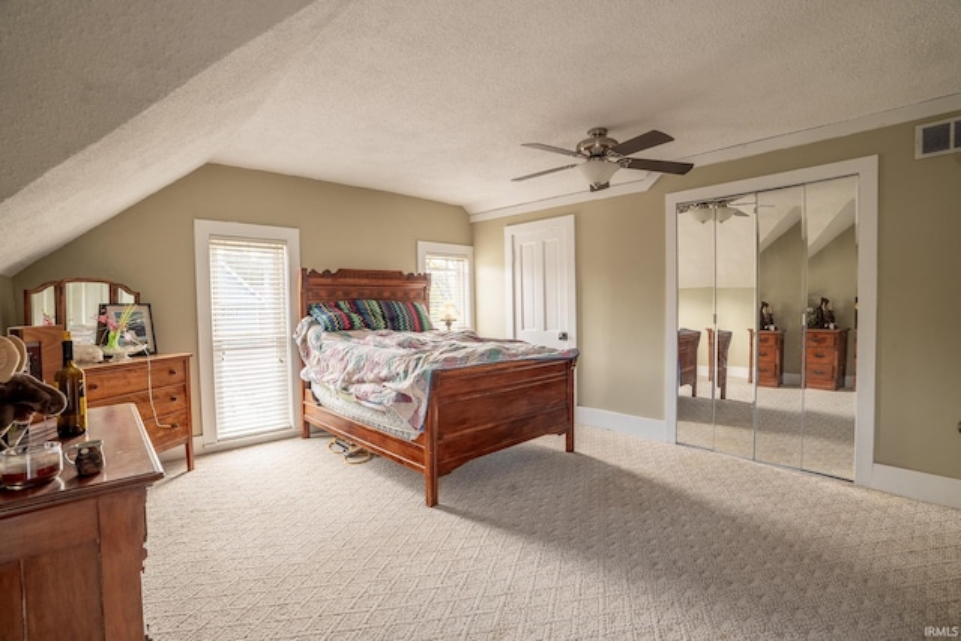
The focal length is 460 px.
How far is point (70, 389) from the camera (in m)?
1.581
